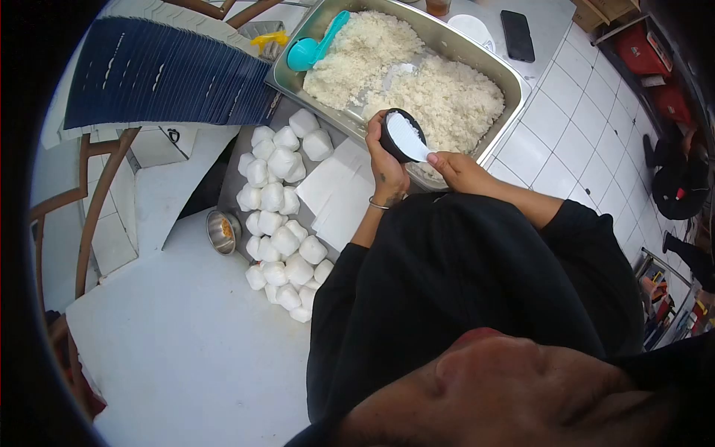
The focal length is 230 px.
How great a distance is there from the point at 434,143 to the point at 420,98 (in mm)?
110

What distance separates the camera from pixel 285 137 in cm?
57.8

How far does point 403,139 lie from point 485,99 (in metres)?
0.254

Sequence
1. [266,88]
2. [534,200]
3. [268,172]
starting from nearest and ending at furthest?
1. [534,200]
2. [266,88]
3. [268,172]

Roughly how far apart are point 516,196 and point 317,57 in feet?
1.727

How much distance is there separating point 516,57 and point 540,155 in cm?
100.4

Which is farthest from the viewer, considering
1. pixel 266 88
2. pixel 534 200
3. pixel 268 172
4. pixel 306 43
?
pixel 268 172

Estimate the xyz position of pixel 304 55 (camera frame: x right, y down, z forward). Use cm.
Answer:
(-19.4, -41.1, 42.9)

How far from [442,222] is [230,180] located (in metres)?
0.743

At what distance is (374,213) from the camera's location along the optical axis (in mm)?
366

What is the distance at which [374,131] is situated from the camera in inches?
12.41

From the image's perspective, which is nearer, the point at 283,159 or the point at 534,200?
the point at 534,200

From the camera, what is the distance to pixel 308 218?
658 millimetres

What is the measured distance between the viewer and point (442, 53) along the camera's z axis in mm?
451

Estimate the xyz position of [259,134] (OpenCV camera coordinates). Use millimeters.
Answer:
(-366, -259, 569)

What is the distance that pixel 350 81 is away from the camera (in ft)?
1.581

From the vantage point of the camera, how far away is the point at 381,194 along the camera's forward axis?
0.353 metres

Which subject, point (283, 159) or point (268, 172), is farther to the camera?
point (268, 172)

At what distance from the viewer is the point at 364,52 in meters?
0.442

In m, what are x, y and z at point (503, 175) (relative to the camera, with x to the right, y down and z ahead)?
(0.752, -0.294, 1.270)

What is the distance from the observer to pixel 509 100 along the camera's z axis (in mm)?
407

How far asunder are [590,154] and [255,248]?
2.015m
